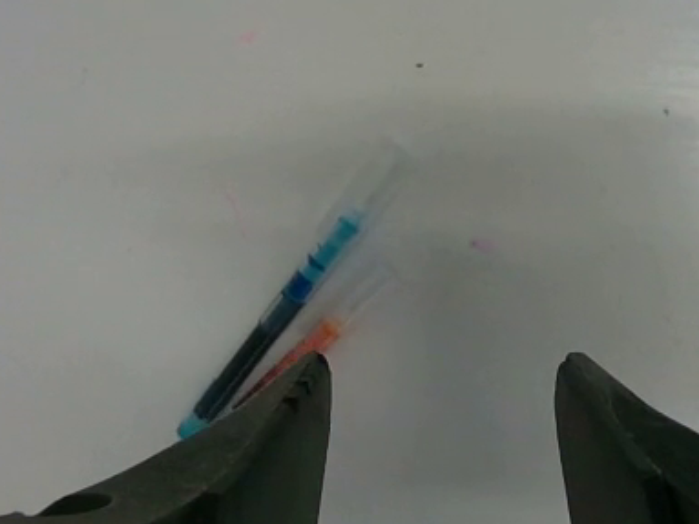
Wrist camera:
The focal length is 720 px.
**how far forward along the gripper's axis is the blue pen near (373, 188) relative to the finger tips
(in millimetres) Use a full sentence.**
Along where the gripper points, the separation between its tips and the blue pen near (373, 188) is 97 millimetres.

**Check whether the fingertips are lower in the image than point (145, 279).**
Yes.

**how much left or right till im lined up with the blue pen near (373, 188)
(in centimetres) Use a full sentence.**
The horizontal offset in the image from the tool tip to the blue pen near (373, 188) is 2.4 centimetres to the left.

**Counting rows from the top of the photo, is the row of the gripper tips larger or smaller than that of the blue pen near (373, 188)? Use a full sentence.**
The row number is larger for the gripper tips.

